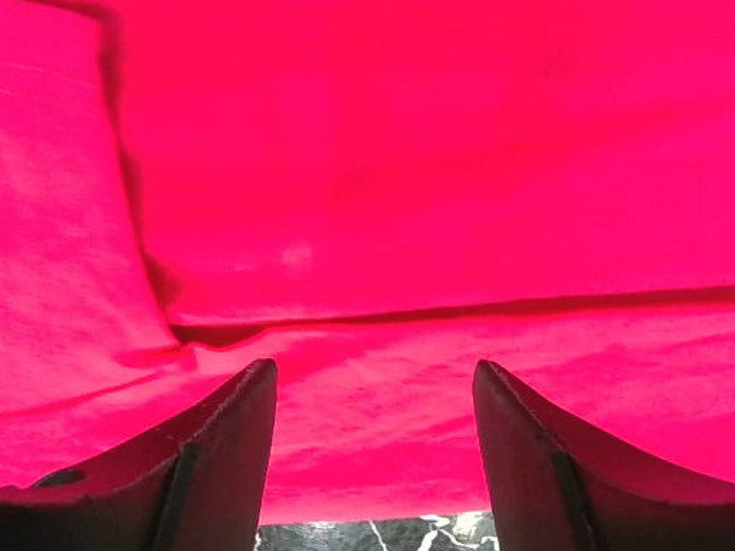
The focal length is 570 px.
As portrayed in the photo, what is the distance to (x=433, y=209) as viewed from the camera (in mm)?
156

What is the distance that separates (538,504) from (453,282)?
0.086 m

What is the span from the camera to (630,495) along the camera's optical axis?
0.060 m

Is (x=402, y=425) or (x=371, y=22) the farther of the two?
(x=402, y=425)

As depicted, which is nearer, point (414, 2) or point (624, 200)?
point (414, 2)

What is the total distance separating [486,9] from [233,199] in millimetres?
78

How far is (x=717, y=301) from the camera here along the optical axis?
0.177m

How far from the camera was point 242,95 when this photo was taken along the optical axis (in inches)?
5.46

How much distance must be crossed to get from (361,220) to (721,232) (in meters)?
0.106

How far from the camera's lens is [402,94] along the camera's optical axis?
0.139 metres

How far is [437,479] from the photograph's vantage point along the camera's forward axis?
20.7 cm

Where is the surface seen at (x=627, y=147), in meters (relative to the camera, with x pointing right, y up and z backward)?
(0.068, 0.034, -0.147)

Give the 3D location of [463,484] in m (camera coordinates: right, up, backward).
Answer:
(0.037, -0.079, -0.210)

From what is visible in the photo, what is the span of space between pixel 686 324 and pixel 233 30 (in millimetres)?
160

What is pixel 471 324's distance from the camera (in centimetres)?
17.9

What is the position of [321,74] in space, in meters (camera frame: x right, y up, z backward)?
(-0.011, 0.048, -0.136)

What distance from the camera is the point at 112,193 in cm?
14.9

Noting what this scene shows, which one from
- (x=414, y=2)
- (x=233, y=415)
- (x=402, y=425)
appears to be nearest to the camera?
(x=233, y=415)

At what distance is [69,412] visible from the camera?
19.0 centimetres

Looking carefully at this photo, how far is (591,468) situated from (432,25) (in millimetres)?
101

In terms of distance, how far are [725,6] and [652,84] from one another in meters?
0.021

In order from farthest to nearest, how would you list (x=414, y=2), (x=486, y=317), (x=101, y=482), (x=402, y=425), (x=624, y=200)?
(x=402, y=425)
(x=486, y=317)
(x=624, y=200)
(x=414, y=2)
(x=101, y=482)

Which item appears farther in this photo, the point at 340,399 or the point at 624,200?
the point at 340,399
